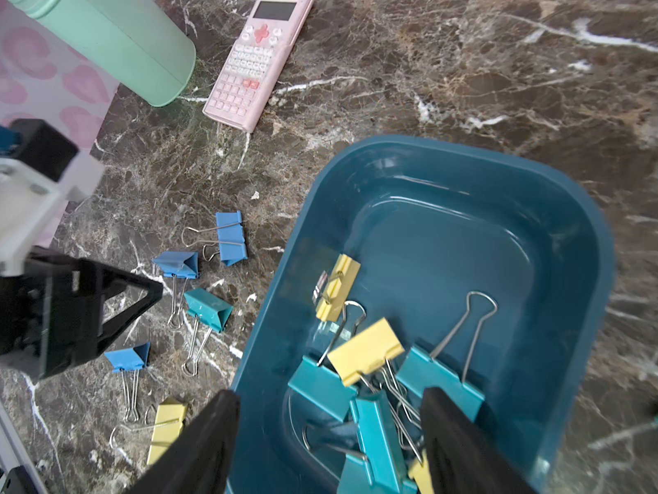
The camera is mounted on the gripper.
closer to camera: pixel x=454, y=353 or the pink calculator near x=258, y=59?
pixel x=454, y=353
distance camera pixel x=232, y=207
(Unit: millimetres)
309 mm
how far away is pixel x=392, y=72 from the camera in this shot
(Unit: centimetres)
26.4 cm
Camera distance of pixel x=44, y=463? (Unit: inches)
13.8 in
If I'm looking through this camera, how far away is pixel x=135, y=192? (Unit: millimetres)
386 mm
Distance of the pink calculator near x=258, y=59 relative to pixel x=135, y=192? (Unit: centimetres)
24.4 cm
